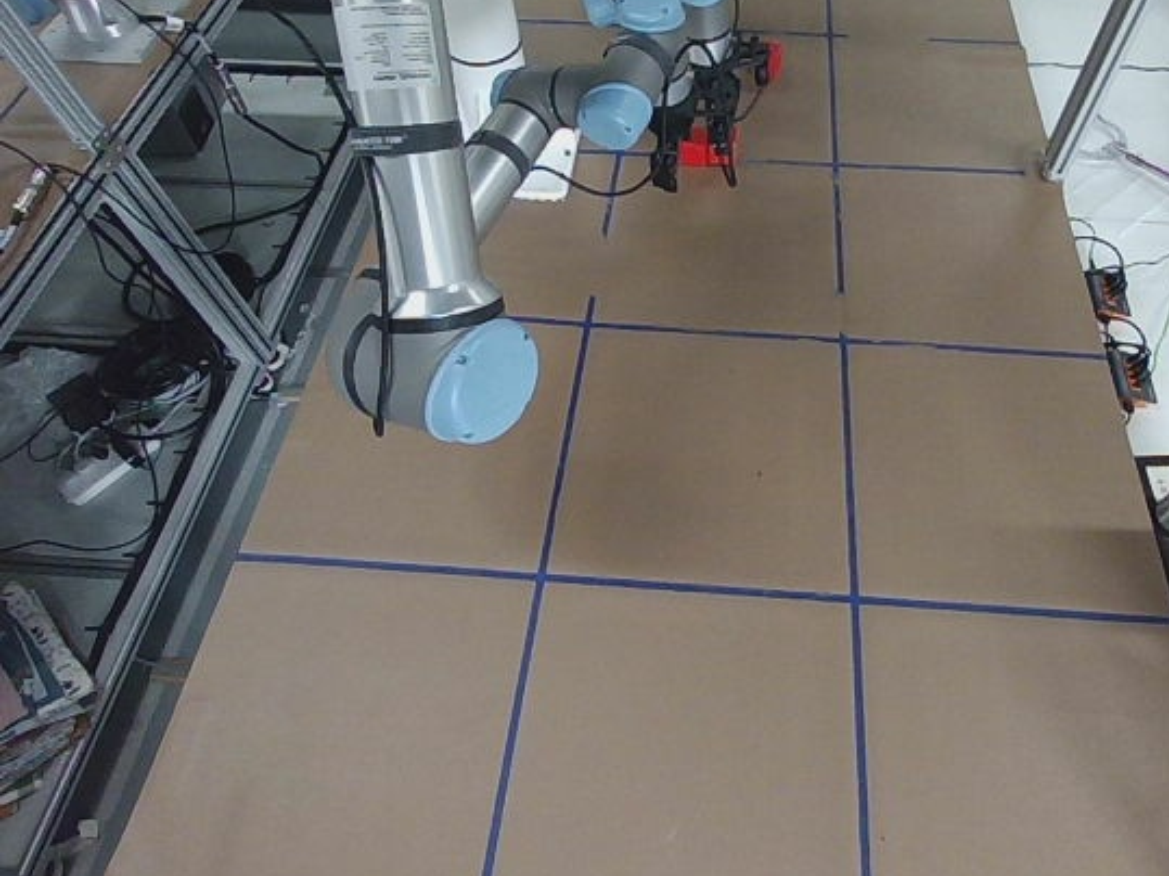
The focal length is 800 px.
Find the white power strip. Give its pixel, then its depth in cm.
(100, 473), 188.4 cm
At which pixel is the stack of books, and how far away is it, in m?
(46, 697), 1.524 m
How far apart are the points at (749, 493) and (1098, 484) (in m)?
0.48
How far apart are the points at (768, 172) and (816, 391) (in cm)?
47.4
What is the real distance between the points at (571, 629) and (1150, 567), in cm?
74.3
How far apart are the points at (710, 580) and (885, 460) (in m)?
0.30
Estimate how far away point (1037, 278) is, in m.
1.31
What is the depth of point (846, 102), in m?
1.57
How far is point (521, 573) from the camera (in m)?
1.03
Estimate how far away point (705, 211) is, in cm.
139.5
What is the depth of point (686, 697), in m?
0.94
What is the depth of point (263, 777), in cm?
89.3
